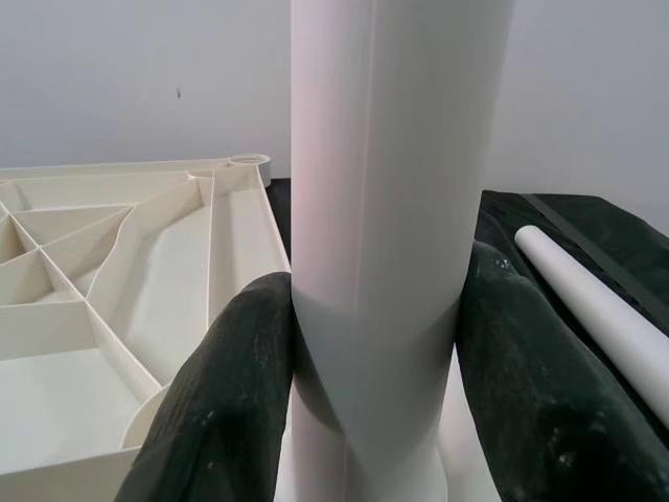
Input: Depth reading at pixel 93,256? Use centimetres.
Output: 34.8cm
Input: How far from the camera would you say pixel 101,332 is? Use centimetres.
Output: 25.4cm
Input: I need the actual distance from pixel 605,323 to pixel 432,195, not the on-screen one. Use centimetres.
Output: 26.0cm
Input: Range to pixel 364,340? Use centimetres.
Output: 7.5cm
